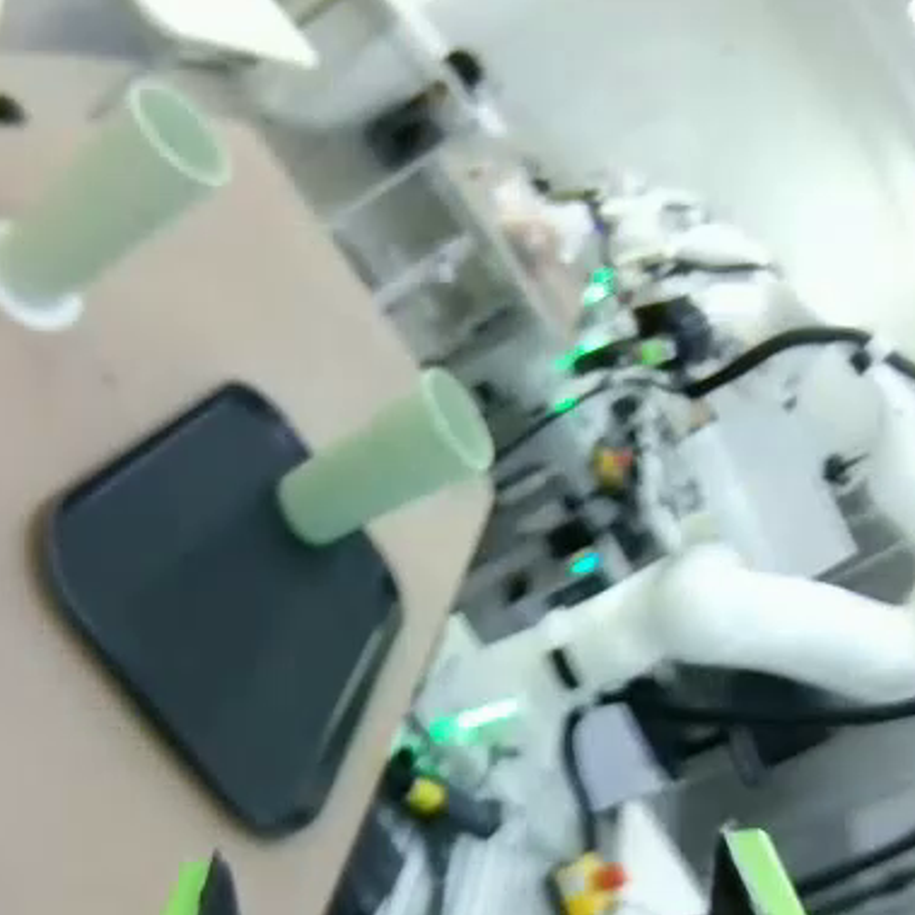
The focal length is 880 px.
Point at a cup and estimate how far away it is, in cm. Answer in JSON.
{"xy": [428, 443], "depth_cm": 64.1}
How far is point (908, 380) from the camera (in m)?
0.93
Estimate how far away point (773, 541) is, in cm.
230.6
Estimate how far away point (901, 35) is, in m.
2.56
